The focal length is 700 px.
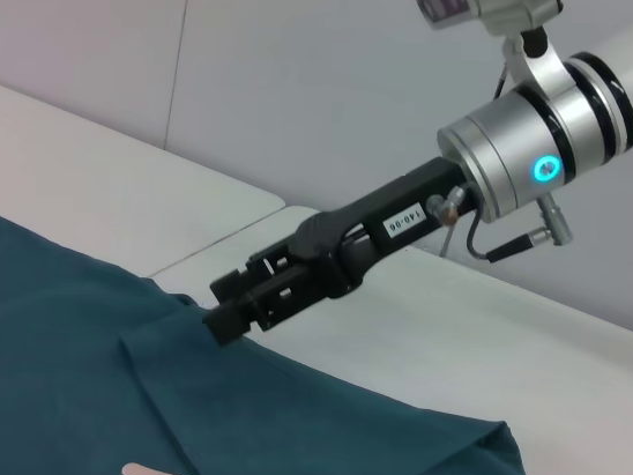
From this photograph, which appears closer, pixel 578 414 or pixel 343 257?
pixel 343 257

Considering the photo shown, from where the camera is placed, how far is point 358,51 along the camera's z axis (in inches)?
30.50

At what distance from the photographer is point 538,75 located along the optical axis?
40.1 cm

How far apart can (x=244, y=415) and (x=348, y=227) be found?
143mm

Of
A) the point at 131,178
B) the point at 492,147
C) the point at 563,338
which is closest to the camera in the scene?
the point at 492,147

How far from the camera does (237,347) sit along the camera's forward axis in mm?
520

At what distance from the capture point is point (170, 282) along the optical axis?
600 millimetres

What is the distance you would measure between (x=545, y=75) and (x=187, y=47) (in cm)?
55.6

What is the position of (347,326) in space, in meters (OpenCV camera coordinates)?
(0.026, 0.076, 0.602)

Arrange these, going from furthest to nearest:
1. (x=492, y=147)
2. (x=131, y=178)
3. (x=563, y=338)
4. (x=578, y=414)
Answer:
(x=131, y=178), (x=563, y=338), (x=578, y=414), (x=492, y=147)

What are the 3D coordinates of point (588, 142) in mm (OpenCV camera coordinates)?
(154, -54, 401)

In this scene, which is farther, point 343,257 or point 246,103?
point 246,103

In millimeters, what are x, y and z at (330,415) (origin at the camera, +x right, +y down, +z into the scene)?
(10, 120, 474)

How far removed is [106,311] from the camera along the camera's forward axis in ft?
1.739

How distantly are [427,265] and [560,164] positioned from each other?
369 millimetres

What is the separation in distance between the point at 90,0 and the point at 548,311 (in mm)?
663

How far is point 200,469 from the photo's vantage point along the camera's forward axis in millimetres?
406

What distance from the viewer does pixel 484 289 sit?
29.25 inches

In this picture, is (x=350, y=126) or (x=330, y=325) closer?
(x=330, y=325)

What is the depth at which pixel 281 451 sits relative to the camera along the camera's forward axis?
0.435 m

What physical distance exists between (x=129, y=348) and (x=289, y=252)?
14.3cm

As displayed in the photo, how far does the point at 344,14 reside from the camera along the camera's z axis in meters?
0.768

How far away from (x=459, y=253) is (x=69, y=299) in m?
0.437
